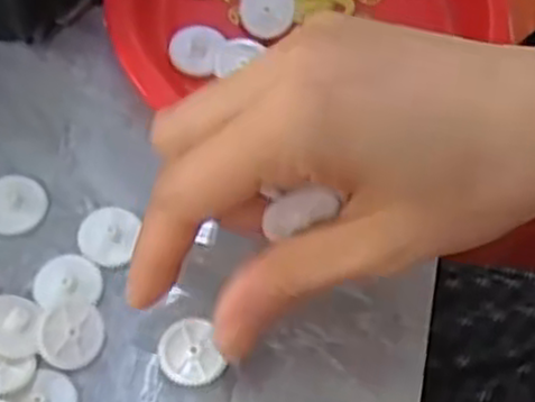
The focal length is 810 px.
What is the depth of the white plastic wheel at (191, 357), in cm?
25.8
